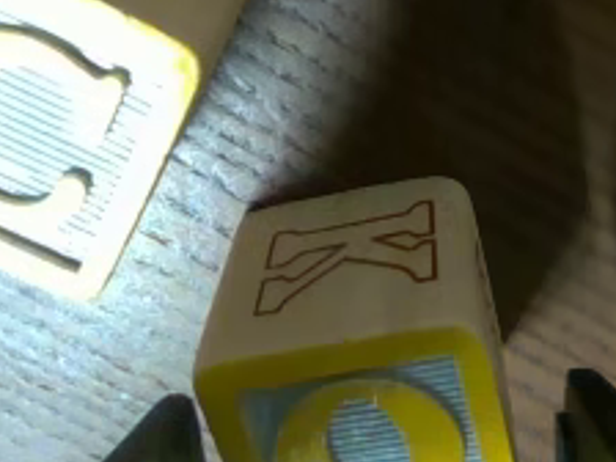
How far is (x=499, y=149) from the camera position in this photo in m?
0.11

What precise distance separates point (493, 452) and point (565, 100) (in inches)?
1.64

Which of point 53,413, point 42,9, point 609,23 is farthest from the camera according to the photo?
point 53,413

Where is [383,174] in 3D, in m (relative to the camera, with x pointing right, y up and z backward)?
(0.010, 0.007, -0.112)

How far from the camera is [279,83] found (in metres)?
0.11

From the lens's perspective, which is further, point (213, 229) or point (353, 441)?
point (213, 229)

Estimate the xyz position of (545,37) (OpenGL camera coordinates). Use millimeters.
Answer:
(28, 23, -101)

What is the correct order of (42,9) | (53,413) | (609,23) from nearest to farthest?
(42,9)
(609,23)
(53,413)

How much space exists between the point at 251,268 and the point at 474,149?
3.1 centimetres

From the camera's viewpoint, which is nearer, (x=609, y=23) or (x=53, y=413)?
(x=609, y=23)

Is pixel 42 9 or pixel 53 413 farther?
pixel 53 413

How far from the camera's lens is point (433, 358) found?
0.288 ft

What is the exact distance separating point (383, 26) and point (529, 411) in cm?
6.1

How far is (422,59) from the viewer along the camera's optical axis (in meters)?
0.10

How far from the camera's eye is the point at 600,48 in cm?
10.1

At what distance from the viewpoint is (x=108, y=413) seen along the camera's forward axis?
0.450 ft

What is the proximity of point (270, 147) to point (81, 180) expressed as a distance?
34 millimetres

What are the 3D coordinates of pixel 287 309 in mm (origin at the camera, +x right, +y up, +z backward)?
(-2, -8, -95)

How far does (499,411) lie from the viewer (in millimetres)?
90

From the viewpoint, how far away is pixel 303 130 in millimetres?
110

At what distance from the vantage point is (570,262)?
11.6cm
